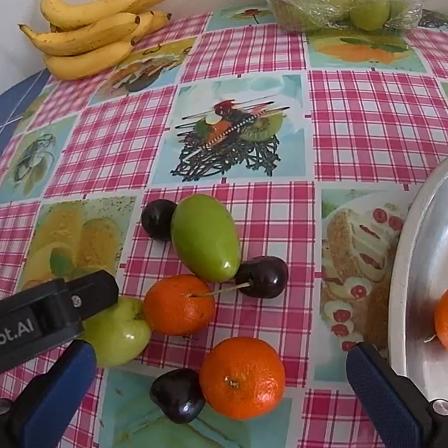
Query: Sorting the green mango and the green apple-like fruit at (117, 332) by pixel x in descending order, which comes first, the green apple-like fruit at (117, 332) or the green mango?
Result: The green mango.
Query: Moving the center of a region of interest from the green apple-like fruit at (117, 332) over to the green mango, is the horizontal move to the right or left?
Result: Right.
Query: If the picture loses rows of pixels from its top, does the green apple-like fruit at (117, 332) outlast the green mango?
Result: Yes.
